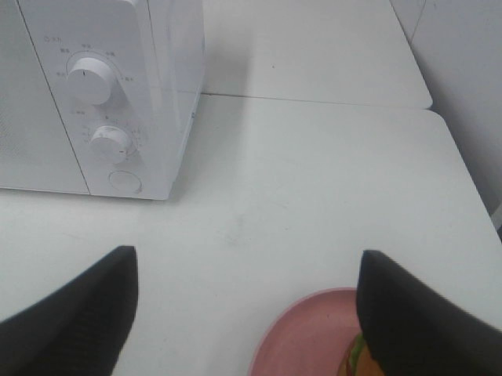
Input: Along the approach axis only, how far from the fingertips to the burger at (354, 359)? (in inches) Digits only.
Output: 5.3
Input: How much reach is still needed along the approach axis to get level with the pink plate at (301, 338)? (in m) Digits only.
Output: 0.183
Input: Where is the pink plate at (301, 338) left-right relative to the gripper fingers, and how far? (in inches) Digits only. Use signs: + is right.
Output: 2.0
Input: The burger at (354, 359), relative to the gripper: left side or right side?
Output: right
